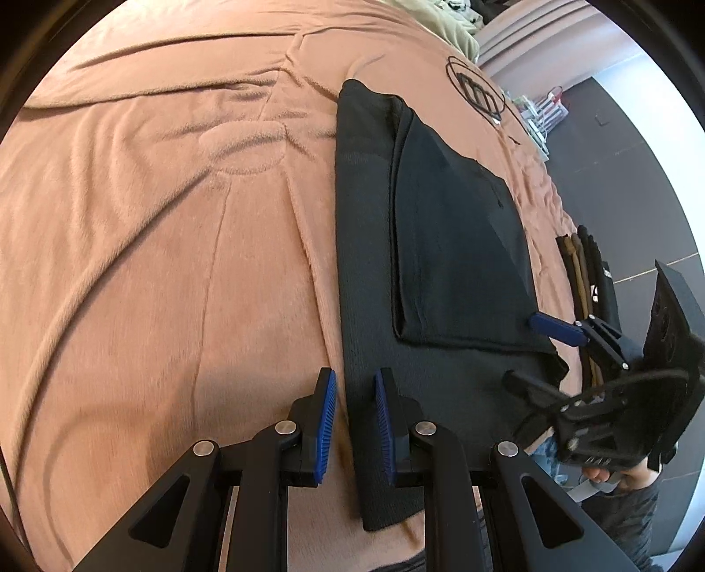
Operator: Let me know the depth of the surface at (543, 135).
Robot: 44.1 in
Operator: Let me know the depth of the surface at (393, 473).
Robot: 2.4 in
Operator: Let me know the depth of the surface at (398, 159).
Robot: 6.5 in
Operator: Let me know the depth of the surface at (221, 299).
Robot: 4.2 in
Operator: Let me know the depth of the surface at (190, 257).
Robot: 4.0 in
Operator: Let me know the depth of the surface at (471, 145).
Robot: 12.2 in
